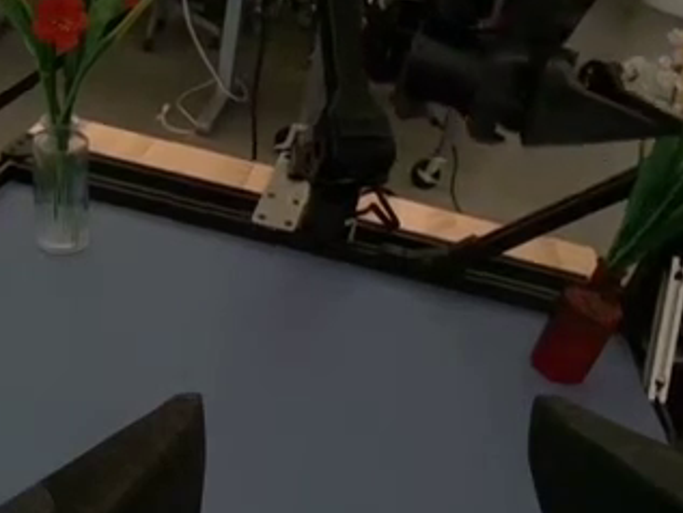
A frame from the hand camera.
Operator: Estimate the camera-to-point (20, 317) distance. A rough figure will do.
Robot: 601 millimeters
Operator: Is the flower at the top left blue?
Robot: No, the flower at the top left is red.
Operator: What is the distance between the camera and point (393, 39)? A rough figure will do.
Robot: 594 millimeters
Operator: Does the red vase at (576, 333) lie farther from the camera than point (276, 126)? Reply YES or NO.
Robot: NO
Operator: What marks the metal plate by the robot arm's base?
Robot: Small dark holes
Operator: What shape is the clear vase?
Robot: The clear vase is roughly cylindrical.
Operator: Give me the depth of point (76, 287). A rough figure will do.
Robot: 651 millimeters
